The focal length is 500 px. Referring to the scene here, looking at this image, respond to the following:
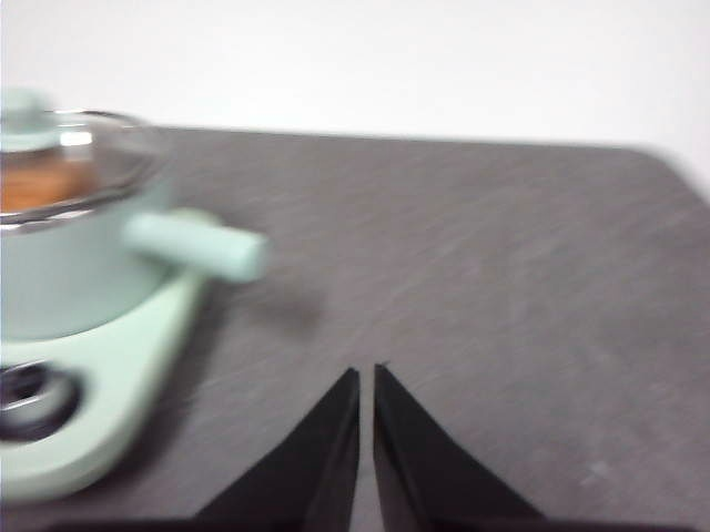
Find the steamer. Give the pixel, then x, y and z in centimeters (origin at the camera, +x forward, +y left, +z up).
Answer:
(67, 266), at (29.8, 17.6, -0.1)

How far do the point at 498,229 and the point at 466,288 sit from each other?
122 millimetres

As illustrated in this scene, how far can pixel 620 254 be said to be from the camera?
54.3 centimetres

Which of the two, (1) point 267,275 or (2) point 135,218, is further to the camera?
(1) point 267,275

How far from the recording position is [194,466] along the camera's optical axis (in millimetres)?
314

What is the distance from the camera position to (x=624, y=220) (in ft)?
1.986

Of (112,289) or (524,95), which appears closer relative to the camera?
(112,289)

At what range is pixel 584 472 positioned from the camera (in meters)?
0.329

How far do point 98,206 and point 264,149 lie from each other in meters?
0.423

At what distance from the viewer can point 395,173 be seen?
66.6cm

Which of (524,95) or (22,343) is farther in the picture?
(524,95)

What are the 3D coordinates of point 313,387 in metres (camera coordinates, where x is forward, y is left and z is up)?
(0.370, 0.037, -0.091)

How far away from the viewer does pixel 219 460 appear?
318 millimetres

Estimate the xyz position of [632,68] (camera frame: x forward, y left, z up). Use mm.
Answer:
(699, -374, 274)

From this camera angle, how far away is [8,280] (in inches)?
11.37

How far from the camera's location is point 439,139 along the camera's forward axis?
2.484 ft

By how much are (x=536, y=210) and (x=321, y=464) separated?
1.913 feet

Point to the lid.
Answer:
(78, 156)

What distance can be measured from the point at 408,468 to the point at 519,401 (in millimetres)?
322

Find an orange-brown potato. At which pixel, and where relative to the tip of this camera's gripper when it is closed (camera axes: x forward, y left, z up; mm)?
[44,183], offset (199, 205, 82)
